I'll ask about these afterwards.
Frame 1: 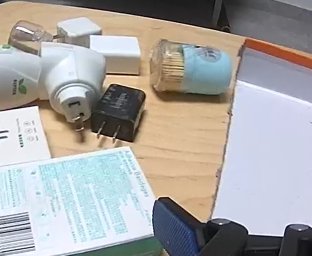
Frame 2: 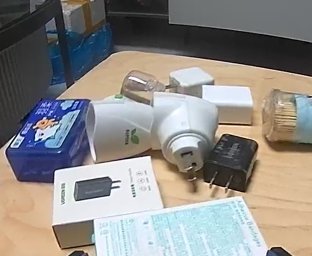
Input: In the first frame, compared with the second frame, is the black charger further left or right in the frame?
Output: Left
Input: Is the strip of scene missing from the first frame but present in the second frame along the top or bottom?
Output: Top
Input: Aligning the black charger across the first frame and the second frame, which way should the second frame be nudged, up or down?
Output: Up
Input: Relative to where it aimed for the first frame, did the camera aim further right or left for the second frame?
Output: Left
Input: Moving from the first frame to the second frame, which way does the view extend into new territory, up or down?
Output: Up
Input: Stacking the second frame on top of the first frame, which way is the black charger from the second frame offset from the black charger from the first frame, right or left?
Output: Right
